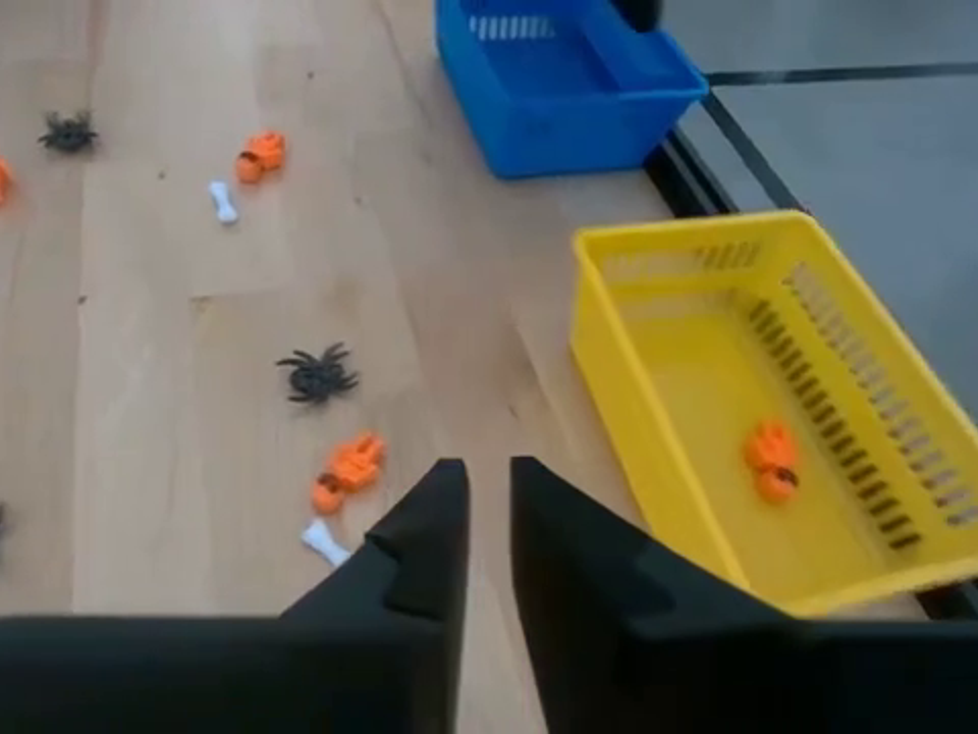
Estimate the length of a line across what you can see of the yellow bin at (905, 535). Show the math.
Actual span ≈ 15.6 cm
Edges: (619, 226), (902, 592)
Apparent span = √((902 - 619)² + (592 - 226)²) = 463 px
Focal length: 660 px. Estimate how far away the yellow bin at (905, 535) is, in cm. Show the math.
Distance = focal length · actual span / apparent span = 660 · 15.6 / 463 = 22.2 cm
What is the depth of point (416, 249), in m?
0.327
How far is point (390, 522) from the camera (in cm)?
7.9
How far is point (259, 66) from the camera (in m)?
0.396
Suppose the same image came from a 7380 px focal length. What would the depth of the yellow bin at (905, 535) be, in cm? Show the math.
Distance = focal length · actual span / apparent span = 7380 · 15.6 / 463 = 248.7 cm
